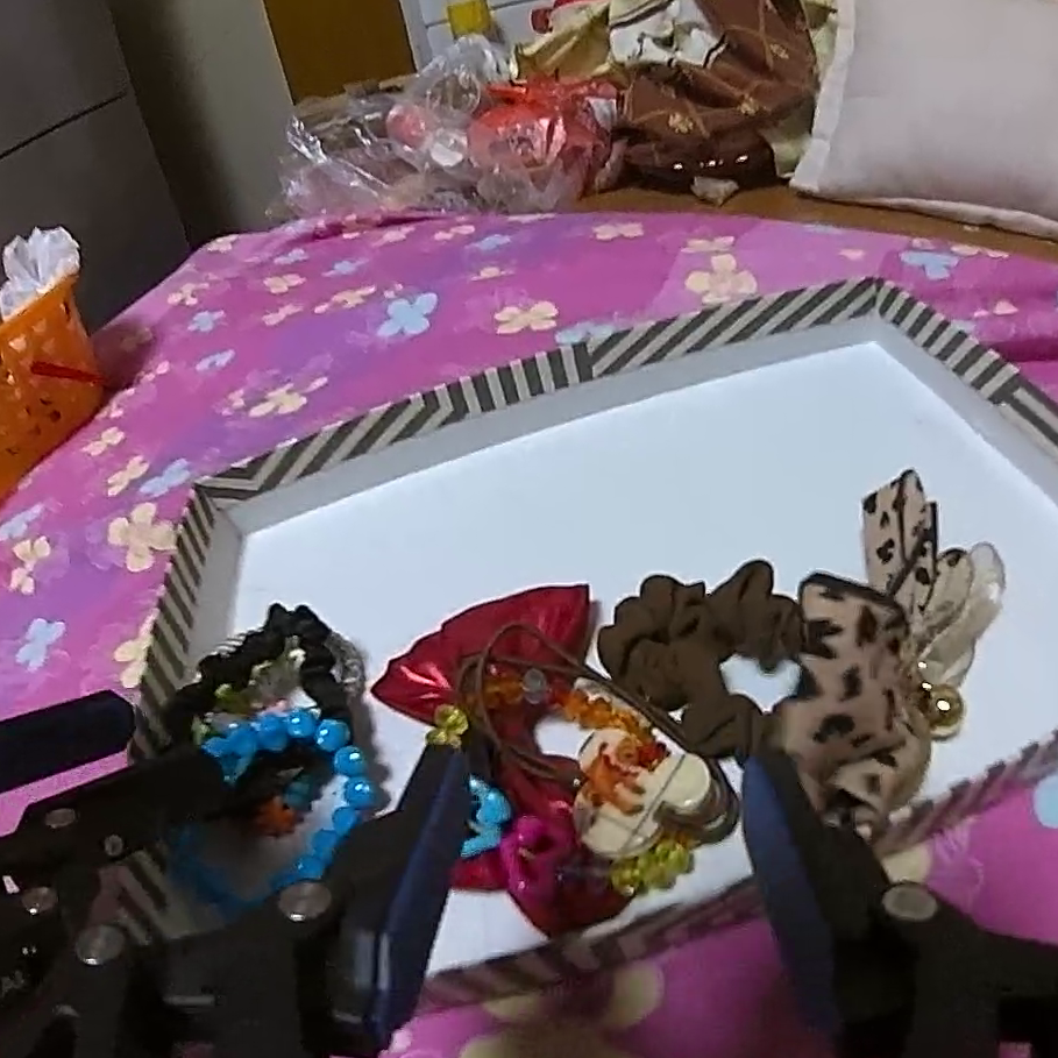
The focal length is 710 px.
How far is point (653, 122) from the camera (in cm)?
63.3
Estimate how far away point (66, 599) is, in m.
0.30
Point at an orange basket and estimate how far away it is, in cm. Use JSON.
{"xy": [25, 387], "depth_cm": 40.8}
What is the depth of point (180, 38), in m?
1.04
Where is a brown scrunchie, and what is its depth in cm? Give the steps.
Position in the image: (665, 645)
Endpoints: (660, 707), (773, 581)
Apparent size = √((773 − 660)² + (707 − 581)²) = 169 px
Actual size ≈ 4.7 cm
Distance = focal length × actual size / apparent size = 710 × 4.7 / 169 = 19.7 cm
